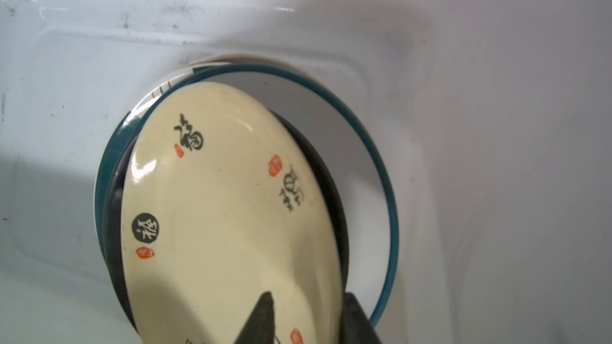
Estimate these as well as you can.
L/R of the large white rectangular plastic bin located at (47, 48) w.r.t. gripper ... Left.
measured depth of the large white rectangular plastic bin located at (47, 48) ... 9.3 inches.
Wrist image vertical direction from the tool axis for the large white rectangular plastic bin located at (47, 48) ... Up.
